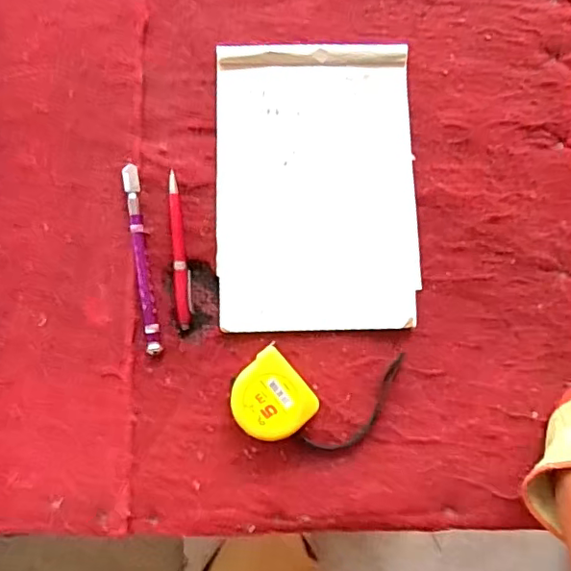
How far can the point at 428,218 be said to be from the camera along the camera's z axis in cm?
51.2

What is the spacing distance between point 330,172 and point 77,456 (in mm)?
338

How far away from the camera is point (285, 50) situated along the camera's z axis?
0.509 m

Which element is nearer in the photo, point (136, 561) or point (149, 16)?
point (149, 16)

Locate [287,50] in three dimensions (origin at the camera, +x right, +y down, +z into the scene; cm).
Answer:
(0.2, -21.7, 50.9)

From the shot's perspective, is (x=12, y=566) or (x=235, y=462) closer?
(x=235, y=462)

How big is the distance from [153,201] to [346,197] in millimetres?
176

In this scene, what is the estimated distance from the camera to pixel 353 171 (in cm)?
51.2

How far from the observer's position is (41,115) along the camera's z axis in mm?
499

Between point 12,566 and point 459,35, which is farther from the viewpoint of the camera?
point 12,566

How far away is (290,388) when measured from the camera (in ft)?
1.533

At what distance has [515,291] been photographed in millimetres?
516

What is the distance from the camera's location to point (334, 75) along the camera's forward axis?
515 millimetres

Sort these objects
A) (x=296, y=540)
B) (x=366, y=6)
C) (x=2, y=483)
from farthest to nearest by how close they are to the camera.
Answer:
1. (x=296, y=540)
2. (x=366, y=6)
3. (x=2, y=483)

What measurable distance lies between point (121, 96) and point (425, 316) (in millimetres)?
345

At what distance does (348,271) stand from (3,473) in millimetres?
347

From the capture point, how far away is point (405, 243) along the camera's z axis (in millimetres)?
507

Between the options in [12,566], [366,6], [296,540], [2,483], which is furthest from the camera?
[12,566]

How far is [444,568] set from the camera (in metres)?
1.302

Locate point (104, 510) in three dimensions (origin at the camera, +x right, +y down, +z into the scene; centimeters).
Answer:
(-15.7, 19.6, 47.8)

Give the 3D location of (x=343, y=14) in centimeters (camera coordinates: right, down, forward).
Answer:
(5.5, -25.8, 52.6)

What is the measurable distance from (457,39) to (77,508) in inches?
21.78

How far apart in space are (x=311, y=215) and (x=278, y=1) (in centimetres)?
20.9
